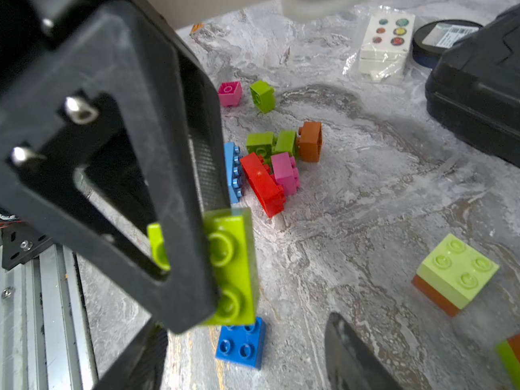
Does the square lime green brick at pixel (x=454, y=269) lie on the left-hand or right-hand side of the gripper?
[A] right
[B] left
[A] right
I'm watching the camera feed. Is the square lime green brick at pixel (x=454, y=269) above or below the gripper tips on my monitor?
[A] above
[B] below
[A] above
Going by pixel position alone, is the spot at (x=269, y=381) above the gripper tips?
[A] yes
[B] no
[B] no
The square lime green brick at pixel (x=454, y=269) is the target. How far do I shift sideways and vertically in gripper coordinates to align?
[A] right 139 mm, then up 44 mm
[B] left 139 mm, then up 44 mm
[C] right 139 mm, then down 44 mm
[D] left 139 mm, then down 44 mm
[C] right 139 mm, then down 44 mm
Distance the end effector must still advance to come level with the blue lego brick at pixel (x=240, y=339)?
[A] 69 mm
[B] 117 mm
[A] 69 mm
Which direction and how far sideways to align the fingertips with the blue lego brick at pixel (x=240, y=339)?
left 6 mm
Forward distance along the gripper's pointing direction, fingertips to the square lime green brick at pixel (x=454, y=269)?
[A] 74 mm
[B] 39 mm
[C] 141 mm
[A] 74 mm
